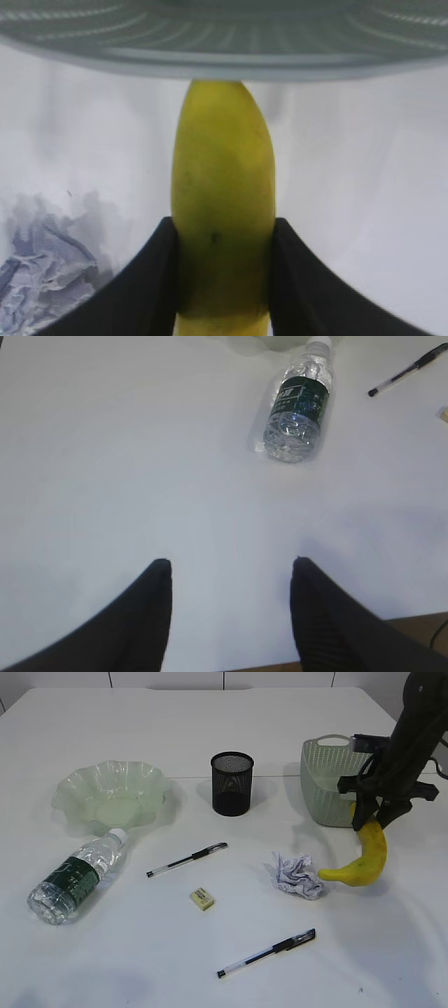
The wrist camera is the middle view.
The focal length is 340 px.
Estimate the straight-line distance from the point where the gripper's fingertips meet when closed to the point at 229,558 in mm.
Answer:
252

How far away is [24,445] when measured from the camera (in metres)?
0.455

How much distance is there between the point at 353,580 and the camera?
351 mm

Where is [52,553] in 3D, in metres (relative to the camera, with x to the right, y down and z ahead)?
(-0.191, 0.068, 0.386)

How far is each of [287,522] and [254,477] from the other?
68 millimetres

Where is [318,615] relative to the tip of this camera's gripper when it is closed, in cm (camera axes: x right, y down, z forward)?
(2.2, 0.0, -3.1)

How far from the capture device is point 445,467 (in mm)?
401

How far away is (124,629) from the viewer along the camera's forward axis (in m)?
0.076

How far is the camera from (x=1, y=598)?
36.7cm

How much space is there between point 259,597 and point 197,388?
11.51 inches

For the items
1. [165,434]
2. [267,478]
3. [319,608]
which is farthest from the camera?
[165,434]

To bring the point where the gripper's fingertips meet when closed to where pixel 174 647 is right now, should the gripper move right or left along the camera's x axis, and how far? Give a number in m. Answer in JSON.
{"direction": "left", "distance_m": 0.050}

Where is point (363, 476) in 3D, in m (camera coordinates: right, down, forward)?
(0.162, -0.019, 0.403)

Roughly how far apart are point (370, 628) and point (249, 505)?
320 mm

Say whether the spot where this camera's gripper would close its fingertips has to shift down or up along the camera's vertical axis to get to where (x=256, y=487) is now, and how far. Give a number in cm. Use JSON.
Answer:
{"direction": "up", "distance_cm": 3.7}

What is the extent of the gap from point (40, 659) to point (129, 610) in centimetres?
2.3

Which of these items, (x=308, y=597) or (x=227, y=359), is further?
(x=227, y=359)

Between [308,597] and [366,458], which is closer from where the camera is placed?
[308,597]

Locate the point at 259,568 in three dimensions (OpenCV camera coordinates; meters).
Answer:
(0.037, 0.080, 0.363)

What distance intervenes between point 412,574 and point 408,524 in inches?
2.13

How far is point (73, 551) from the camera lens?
1.263ft

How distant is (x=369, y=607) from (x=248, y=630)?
12.0cm

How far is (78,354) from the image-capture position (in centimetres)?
52.6

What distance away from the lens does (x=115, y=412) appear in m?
0.471

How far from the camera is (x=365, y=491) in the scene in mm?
394

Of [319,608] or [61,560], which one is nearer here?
[319,608]

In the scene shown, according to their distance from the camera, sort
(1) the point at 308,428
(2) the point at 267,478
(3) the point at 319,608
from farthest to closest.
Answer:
(2) the point at 267,478 > (1) the point at 308,428 > (3) the point at 319,608
